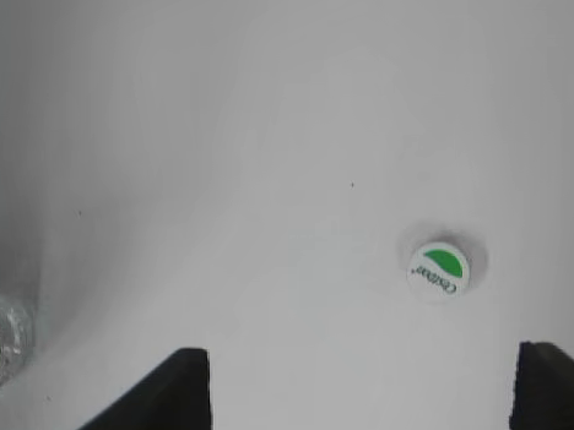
Which side of the fingers is the bottle at 3,319 on, and how far over?
Estimate: 19.1 cm left.
how far ahead of the gripper tips is the bottle at 3,319 along its axis
About 19.0 cm.
